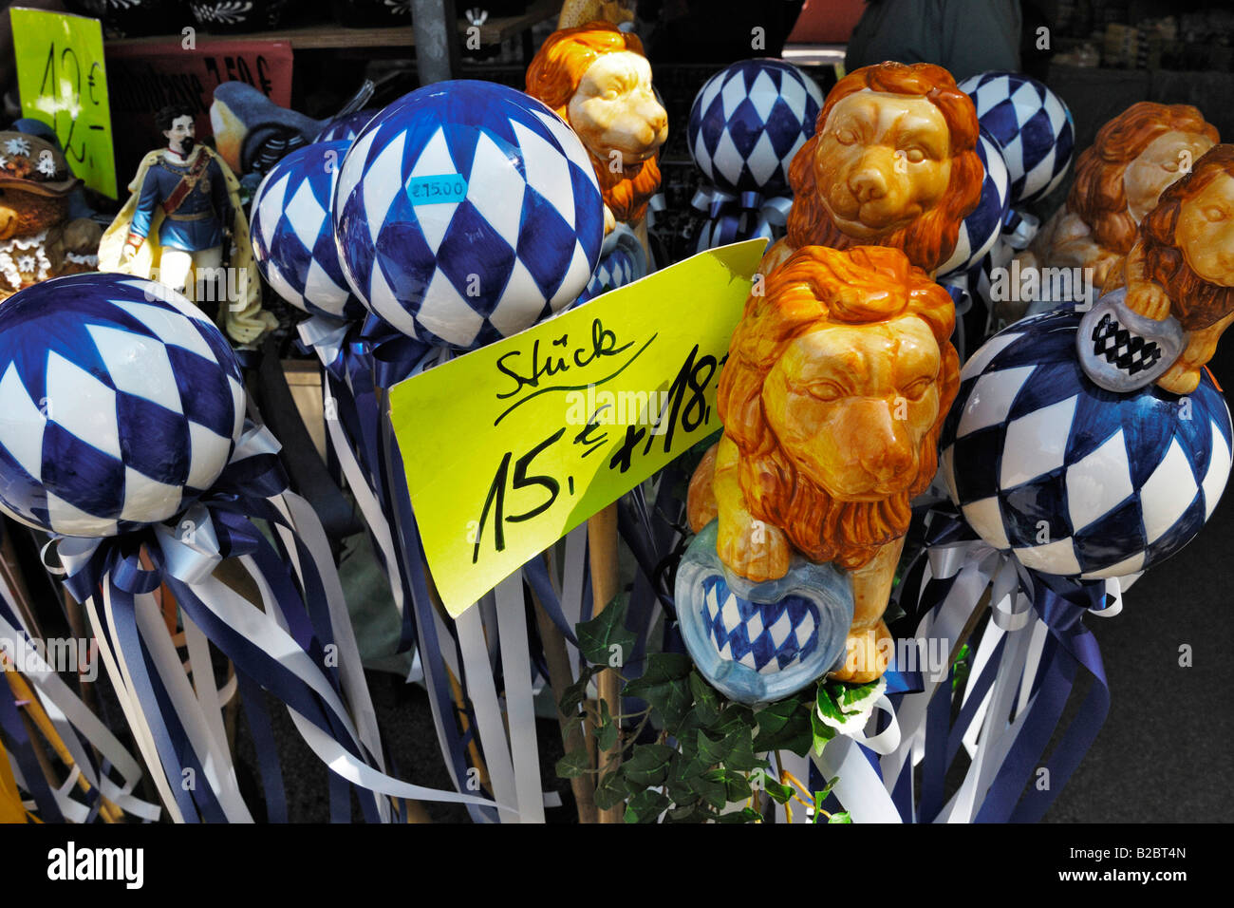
Input: How far is the blue and white diamond heart near (x=760, y=623) from me, looking through this camera? Answer in inches. Round it. Just the number.
Output: 24
Input: How far is the wooden stake near (x=603, y=599) from me, looking through this camera? Answer in inches. Round it. Just the number.
Output: 30
Input: How far is the porcelain figurine of a man near (x=188, y=227) from me, looking through this camera? Answer in inches. Round it. Just the number.
Output: 38
Input: How far is the blue and white diamond ceramic sphere near (x=467, y=214) from me, looking through this camera? Answer in inches. Round it. Just the number.
Output: 24
